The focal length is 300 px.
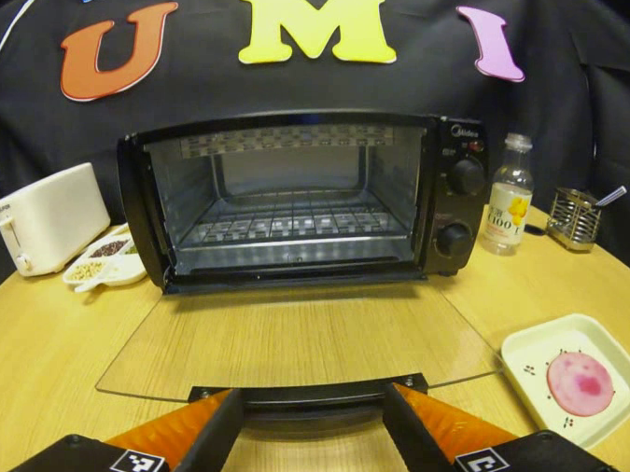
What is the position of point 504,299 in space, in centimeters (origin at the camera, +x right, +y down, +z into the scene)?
(19.8, 6.9, 25.8)

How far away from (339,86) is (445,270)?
1.523 ft

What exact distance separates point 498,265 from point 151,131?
406mm

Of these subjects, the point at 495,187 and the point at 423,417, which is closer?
the point at 423,417

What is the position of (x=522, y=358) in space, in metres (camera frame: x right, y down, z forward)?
(0.171, 0.107, 0.181)

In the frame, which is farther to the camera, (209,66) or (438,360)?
(209,66)

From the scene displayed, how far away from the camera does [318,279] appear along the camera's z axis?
11.09 inches

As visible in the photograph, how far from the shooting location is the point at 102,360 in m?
0.200

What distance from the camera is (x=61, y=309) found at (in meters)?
0.269

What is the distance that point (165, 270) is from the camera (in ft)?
0.901

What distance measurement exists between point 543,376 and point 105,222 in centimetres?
69.8

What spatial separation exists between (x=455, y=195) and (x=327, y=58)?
0.465 metres

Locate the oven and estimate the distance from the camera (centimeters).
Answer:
(300, 199), 43.2 centimeters

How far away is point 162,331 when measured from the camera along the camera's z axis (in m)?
0.241

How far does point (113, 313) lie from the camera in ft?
0.873

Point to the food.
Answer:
(579, 383)

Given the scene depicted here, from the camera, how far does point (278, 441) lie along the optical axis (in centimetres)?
14.0

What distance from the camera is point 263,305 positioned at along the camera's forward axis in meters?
0.277

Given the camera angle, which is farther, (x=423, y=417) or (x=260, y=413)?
(x=260, y=413)
